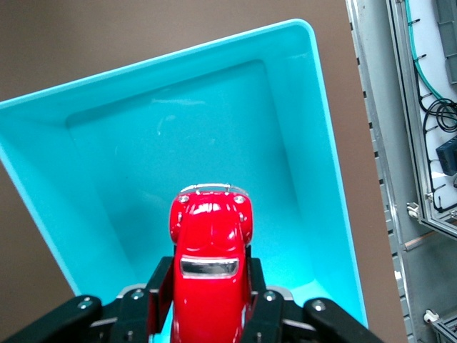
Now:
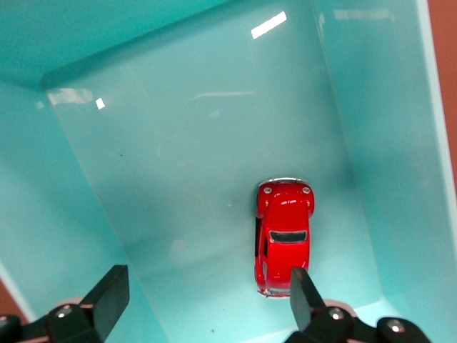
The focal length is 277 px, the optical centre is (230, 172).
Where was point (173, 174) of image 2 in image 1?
[164, 192]
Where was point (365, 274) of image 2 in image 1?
[302, 263]
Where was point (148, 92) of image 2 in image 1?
[149, 131]
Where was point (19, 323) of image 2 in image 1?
on the gripper
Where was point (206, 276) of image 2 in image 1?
hidden
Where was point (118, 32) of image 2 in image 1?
[131, 91]
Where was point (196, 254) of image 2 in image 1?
hidden
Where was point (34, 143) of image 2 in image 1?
[64, 171]
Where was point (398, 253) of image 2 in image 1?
[322, 246]
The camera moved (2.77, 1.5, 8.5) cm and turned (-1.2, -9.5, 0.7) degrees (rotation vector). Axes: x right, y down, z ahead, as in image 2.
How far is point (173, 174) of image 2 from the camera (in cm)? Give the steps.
Match in image 1: (164, 192)
Lens distortion: small
Without the rotation = (164, 192) rotated by (1.2, 9.5, -0.7) degrees = (211, 186)
Disparity in x = 211 - 173 = 38 px
Pixels from centre = 211 - 230 = -19 px
Depth = (focal length · move right - pixels from centre · move ahead) / disparity = (277 · 2.77 - (-19) · 8.5) / 38 = (767.29 - (-161.5)) / 38 = 928.79 / 38 = 24.4 cm
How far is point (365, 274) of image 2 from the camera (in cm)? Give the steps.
Match in image 1: (302, 263)
Lens distortion: small
Without the rotation = (302, 263) rotated by (1.2, 9.5, -0.7) degrees = (354, 261)
Disparity in y = 261 - 274 = -13 px
Pixels from centre = 261 - 172 = 89 px
Depth = (focal length · move down - pixels from centre · move ahead) / disparity = (277 · 1.5 - 89 · 8.5) / (-13) = (415.5 - 756.5) / (-13) = -341 / (-13) = 26.2 cm
